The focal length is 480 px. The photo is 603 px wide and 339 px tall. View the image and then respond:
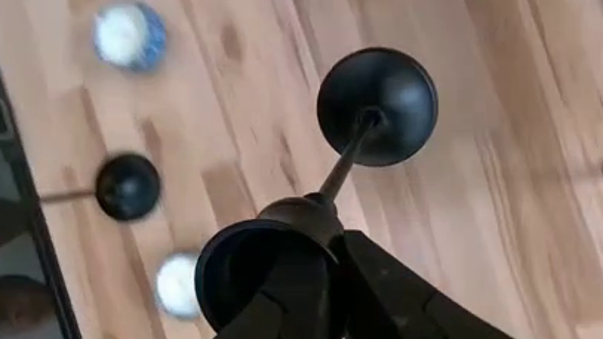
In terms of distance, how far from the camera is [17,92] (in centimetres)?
48.9

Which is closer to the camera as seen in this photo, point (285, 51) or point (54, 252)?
point (285, 51)

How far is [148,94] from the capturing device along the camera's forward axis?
17.91 inches

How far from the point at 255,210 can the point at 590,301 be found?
284 mm

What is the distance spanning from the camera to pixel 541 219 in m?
0.384

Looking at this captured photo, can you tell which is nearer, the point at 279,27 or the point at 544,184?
the point at 544,184

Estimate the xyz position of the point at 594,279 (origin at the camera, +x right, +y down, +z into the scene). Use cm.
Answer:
(23.0, 8.6, 37.8)

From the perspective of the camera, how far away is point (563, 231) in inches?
15.01

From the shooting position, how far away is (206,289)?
0.100 metres

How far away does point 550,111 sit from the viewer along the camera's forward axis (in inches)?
14.88

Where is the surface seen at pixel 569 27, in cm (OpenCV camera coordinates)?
(20.7, -11.0, 37.1)

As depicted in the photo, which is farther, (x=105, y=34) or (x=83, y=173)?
(x=83, y=173)

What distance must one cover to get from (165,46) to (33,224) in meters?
0.234

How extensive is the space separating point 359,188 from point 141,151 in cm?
21.1

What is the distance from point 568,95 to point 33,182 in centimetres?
50.4

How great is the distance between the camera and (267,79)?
42.8 cm

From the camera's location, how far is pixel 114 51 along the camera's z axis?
16.67 inches

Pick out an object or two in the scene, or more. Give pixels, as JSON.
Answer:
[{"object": "stem", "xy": [345, 159]}]
